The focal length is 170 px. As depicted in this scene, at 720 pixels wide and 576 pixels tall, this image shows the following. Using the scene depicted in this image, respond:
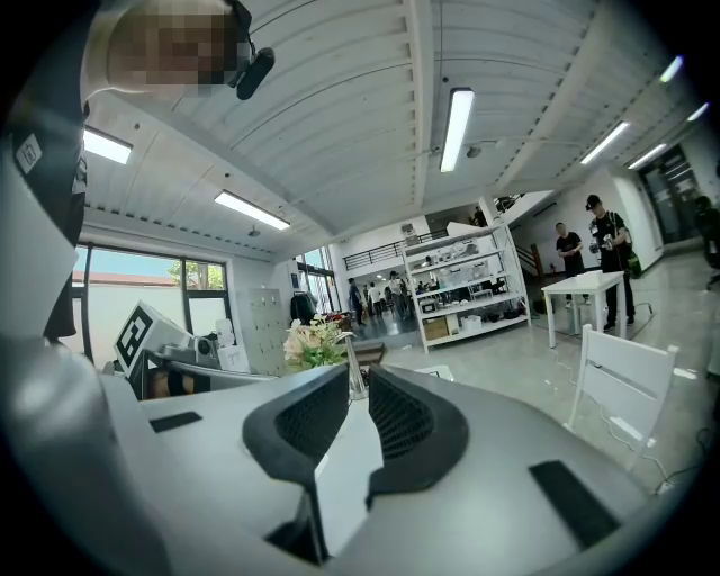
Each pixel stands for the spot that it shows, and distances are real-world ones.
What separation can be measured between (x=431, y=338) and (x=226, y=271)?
4.358 m

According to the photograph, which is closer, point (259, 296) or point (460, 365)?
point (460, 365)

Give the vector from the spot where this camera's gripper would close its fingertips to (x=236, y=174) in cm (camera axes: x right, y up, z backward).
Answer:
(-135.0, 125.5, -130.1)

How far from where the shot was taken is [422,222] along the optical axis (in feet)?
17.185

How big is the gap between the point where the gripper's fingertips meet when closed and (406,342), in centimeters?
344.3

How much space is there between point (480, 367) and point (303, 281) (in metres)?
4.695

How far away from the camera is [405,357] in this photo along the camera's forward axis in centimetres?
273.1

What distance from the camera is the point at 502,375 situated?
1.362 meters

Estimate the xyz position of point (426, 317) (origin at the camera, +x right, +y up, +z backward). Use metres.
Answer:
(1.093, -0.547, -2.697)

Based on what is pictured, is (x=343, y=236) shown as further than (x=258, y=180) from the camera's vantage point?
Yes

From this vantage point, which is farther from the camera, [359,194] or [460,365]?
[359,194]

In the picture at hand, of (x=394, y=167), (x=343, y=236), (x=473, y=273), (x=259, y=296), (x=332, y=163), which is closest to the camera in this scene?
(x=332, y=163)

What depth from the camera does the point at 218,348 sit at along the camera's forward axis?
102.42 inches

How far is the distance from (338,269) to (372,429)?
15.649 feet

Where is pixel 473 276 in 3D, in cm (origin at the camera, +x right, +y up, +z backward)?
(191.0, 15.2, -259.6)

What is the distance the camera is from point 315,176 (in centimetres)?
202.2

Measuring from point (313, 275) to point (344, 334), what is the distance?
4.563 metres

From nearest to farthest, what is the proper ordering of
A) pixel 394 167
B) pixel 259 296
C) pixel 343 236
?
1. pixel 394 167
2. pixel 259 296
3. pixel 343 236

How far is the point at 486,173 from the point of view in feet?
7.897

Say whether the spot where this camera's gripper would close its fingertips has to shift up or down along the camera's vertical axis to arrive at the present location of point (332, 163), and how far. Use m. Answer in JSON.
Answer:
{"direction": "up", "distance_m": 1.602}

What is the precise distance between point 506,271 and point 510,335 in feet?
4.056

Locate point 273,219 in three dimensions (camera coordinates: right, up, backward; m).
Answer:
(-1.250, 0.933, -2.184)

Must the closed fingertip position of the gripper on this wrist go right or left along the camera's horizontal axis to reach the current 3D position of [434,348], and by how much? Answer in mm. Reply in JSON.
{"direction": "right", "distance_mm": 1292}

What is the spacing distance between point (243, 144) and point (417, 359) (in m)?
3.579

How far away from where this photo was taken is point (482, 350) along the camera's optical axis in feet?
6.796

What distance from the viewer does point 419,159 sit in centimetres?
191.9

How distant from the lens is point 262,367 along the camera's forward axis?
279.9 cm
